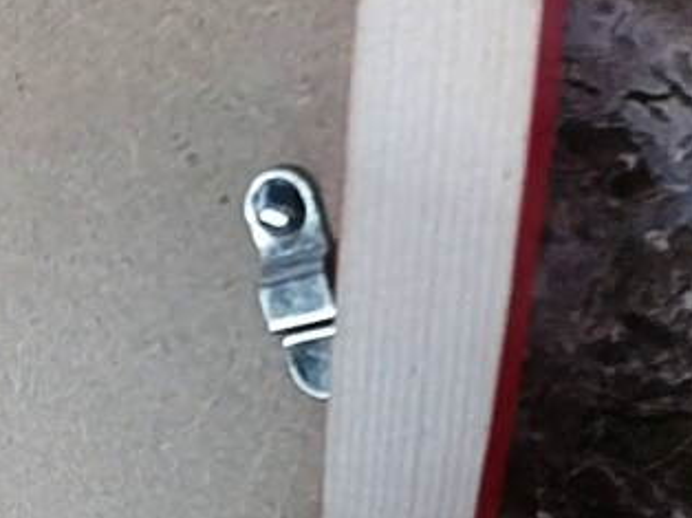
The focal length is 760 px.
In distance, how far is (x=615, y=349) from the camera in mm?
79

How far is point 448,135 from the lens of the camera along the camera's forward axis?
0.207 ft

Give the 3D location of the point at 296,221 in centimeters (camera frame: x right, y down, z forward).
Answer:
(-0.5, -0.4, 8.0)

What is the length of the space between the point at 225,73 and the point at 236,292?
0.024m

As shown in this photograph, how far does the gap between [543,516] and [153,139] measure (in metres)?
0.064

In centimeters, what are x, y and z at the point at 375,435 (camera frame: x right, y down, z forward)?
(0.3, 1.7, 7.1)

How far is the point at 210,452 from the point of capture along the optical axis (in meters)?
0.090

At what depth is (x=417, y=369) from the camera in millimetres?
68

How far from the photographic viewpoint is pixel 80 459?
3.88 inches

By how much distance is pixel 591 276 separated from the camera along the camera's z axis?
78mm

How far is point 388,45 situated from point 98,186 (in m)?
0.044

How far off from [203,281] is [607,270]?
4.5cm

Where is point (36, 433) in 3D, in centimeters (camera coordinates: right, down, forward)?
(-4.5, 2.4, 10.1)

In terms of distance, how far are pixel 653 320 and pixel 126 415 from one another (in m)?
0.066

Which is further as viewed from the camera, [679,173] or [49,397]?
[49,397]

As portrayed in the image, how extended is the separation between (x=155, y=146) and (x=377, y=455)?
0.043 m

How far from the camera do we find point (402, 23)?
6.2cm

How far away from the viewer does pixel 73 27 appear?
86 mm

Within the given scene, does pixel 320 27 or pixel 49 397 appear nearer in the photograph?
pixel 320 27

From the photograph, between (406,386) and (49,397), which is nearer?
(406,386)

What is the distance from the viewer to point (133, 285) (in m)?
0.089
